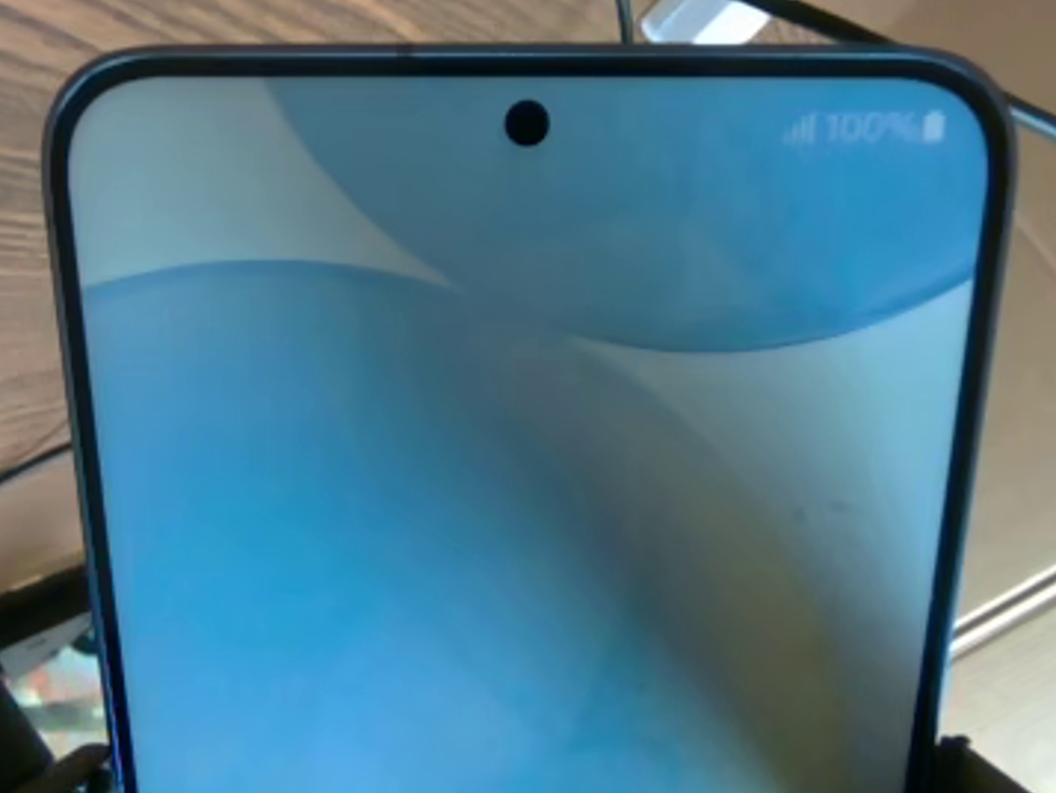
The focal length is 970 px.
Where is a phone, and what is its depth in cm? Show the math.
Pixel: (528, 312)
Edge pixels: (87, 519), (962, 519)
Apparent span = 962 - 87 = 875 px
Real span ~ 7.4 cm
Depth = focal length * real span / apparent span = 970 * 7.4 / 875 = 8.2 cm
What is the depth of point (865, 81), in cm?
7.1
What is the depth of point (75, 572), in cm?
53.7
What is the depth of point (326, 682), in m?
0.085
